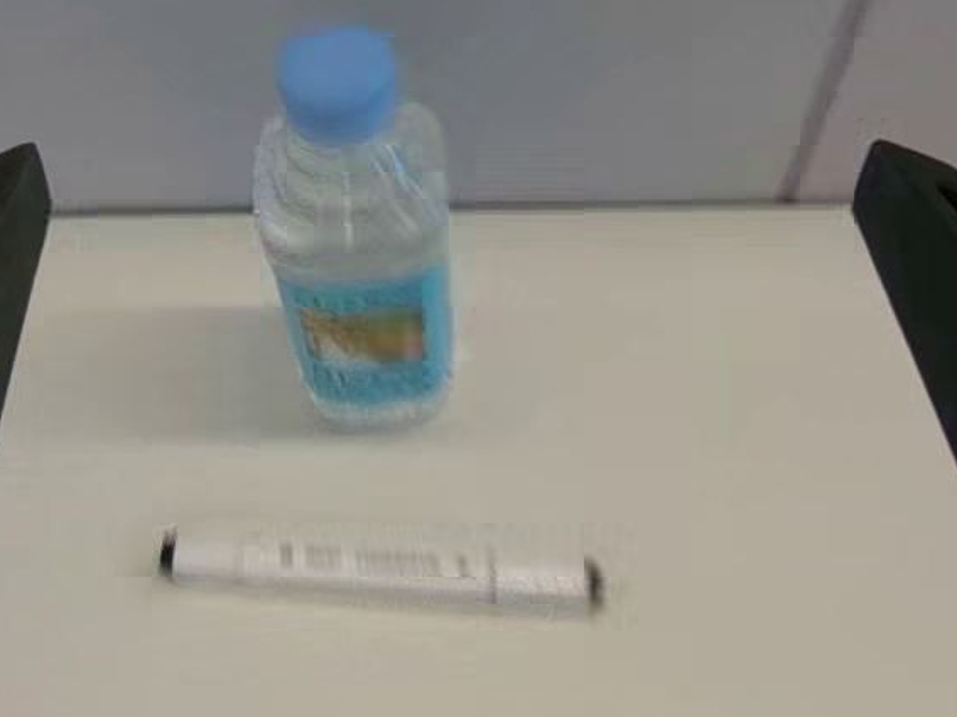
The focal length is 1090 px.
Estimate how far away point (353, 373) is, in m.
0.38
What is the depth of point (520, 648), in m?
0.37
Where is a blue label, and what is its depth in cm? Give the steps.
Pixel: (372, 328)
Opposite edges: (295, 345), (451, 330)
Size in the image = sqrt((451 - 295)^2 + (345 - 330)^2) = 157 px
Physical size: about 5.3 cm
Distance = focal length * physical size / size in the image = 1090 * 5.3 / 157 = 36.8 cm
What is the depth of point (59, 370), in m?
0.45
